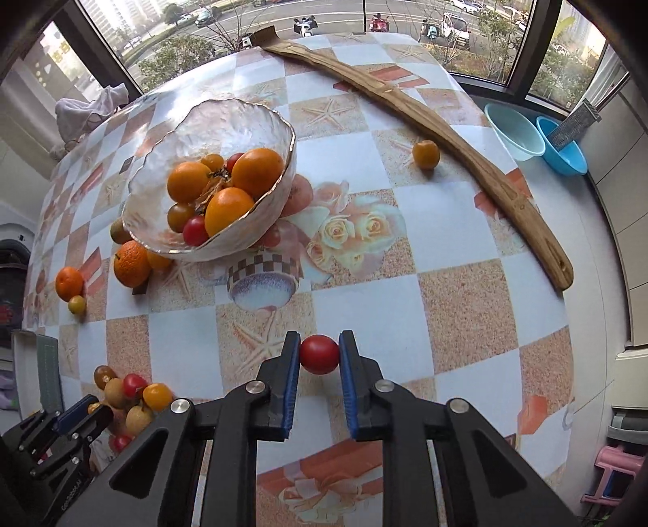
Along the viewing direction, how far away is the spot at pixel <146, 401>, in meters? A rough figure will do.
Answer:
About 0.13 m.
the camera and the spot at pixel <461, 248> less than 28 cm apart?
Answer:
Yes.
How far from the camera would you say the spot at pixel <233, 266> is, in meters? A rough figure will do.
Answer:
Maybe 0.16 m.
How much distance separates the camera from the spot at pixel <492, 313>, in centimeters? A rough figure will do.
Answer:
I'd say 13 cm.
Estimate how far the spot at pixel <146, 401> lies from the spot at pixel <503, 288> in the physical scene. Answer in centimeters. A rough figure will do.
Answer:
That's roughly 26 cm.
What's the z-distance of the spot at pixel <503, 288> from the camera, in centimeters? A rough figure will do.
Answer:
Roughly 13 cm.
